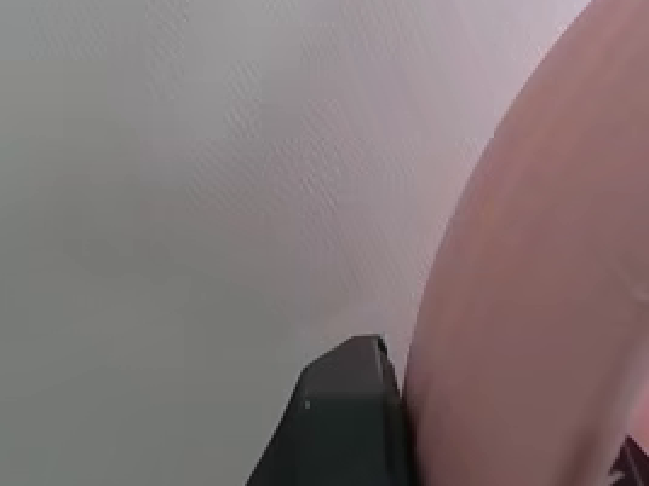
Question: Would you say the spot at pixel 364,484 sits under 0.03 metres away from the camera? Reply YES or NO.
Answer: NO

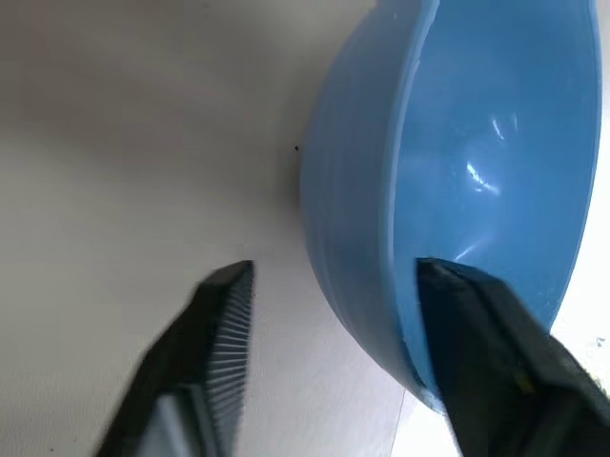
Question: Would you say the spot at pixel 477,298 sits under 0.03 metres away from the camera? Reply YES or NO.
Answer: NO

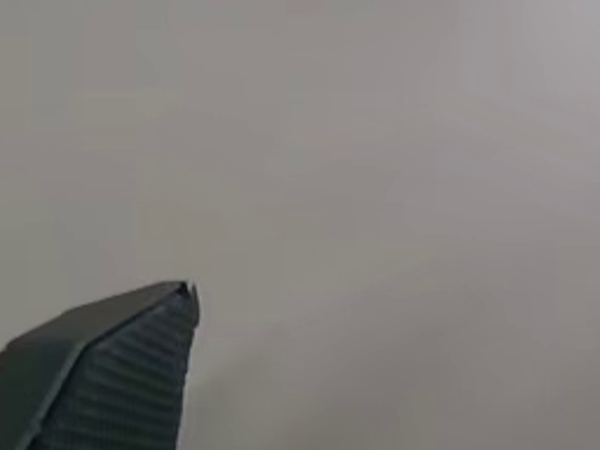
Question: Would you say the spot at pixel 298,423 sits under 0.05 metres away from the camera? Reply YES or NO.
Answer: NO

